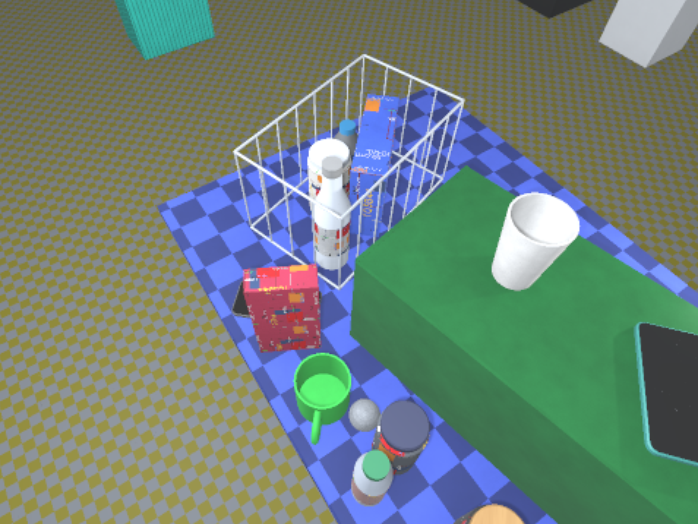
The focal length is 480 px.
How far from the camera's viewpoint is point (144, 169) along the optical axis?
190.6 centimetres

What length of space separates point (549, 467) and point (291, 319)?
362mm

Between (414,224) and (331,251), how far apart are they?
0.20m

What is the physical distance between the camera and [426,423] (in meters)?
0.57

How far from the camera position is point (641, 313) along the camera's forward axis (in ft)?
1.90

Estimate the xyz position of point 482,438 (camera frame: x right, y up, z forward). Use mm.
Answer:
(175, -233, 654)

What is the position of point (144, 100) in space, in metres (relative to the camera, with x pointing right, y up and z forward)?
(-0.945, 0.745, 2.149)

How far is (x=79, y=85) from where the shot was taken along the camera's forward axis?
2.20m

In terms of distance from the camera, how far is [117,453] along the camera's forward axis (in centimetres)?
130.8

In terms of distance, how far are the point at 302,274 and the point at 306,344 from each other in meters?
0.17

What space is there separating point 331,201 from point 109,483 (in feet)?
3.49

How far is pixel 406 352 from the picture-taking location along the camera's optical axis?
0.66 m

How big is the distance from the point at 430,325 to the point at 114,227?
152.8 centimetres

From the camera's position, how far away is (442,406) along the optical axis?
0.68 meters

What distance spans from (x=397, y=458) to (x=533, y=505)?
215 millimetres

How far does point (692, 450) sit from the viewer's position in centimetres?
48.7

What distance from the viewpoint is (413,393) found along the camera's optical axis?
2.406 feet

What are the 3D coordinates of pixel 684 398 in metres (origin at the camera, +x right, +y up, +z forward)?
(0.344, -0.140, 0.515)
